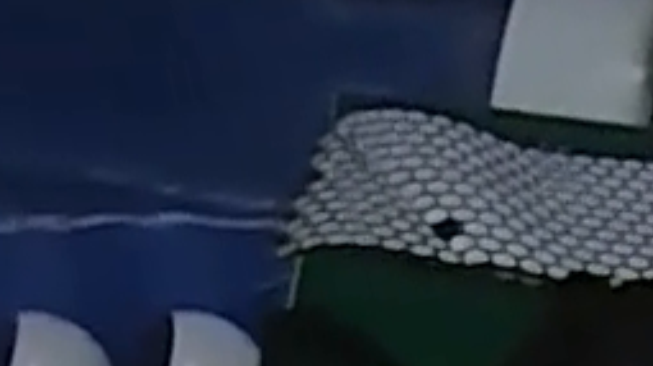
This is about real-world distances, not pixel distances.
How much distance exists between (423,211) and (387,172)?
0.03m

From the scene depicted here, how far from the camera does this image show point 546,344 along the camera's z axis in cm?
52.5

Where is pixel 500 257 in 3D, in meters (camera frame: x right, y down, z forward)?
(0.068, 0.029, 0.645)

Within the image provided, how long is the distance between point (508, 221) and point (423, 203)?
0.04 meters

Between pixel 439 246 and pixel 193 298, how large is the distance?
430 millimetres

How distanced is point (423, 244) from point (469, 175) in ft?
0.17

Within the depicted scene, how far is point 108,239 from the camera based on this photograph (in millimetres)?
1041

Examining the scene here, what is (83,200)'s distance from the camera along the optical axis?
3.507ft

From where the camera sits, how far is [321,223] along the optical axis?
67.2 cm

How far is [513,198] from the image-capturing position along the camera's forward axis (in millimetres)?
680

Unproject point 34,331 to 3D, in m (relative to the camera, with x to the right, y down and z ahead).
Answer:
(-0.181, 0.092, 1.010)

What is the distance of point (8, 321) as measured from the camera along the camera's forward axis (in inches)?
40.28

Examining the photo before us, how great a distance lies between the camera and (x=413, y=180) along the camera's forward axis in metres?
0.69

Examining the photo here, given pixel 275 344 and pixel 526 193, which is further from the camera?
pixel 526 193

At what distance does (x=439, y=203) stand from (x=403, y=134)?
0.144 feet

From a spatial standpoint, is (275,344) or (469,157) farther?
(469,157)

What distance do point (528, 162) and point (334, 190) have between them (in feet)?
0.28

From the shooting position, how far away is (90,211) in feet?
3.51

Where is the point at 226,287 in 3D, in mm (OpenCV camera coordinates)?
(-65, 68, 1054)

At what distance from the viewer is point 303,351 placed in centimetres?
57.7
